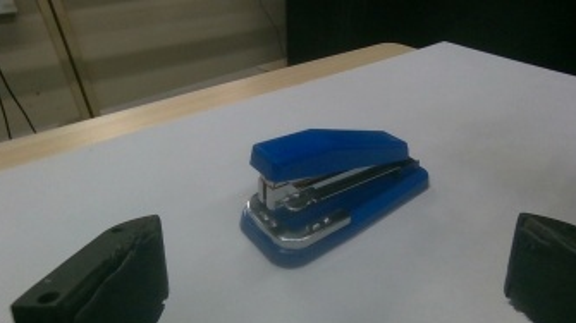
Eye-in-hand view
**Compared to 4cm, is the blue stapler at x=341, y=176 wider?**
yes

**Can you estimate how long the blue stapler at x=341, y=176 is?**
11.6cm

**What depth does the camera see the blue stapler at x=341, y=176 at?**
22.9cm

